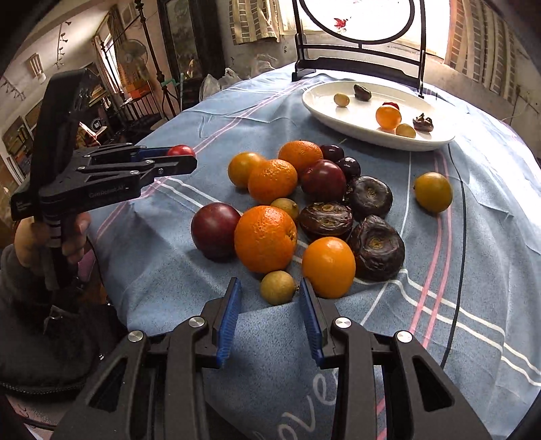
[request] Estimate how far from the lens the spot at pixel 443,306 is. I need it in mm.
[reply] 107 millimeters
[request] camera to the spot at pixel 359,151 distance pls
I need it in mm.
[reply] 226 millimeters
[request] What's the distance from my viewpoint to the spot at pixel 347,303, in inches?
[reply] 4.5 inches
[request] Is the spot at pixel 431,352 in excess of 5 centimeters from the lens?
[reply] yes
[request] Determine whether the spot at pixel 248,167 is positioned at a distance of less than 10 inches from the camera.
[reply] yes
